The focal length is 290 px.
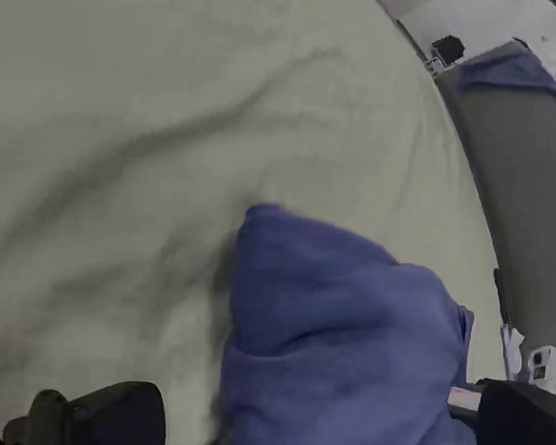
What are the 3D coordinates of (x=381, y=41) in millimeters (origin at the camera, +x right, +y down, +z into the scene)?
(227, -434, 574)

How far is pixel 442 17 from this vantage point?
5186 mm

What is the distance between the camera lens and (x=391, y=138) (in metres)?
0.35

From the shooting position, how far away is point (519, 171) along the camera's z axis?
75.9 centimetres

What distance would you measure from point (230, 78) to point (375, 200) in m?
0.16

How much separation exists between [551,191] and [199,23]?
1.04 m

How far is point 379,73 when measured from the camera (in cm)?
43.7

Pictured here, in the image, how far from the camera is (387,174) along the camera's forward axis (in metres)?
0.29

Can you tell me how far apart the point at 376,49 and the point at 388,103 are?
194 mm

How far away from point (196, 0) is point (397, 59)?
61.4cm

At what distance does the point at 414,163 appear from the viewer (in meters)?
0.38

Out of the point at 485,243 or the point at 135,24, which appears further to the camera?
the point at 485,243

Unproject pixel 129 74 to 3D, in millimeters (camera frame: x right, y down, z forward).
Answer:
(-77, -75, 126)

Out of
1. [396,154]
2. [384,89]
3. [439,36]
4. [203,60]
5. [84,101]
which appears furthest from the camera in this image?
[439,36]

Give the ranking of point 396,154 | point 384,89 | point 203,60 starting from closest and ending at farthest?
1. point 203,60
2. point 396,154
3. point 384,89

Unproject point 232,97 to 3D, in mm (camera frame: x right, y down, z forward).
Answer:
(-30, -78, 171)

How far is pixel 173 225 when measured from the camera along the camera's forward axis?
0.406 ft

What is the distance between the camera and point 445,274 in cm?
33.6

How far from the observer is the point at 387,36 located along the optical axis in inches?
27.24

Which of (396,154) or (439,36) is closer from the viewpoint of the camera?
(396,154)

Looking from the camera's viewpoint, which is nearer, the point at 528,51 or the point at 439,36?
the point at 528,51

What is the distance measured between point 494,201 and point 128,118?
3.469 feet

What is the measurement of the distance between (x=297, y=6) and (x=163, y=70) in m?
0.26
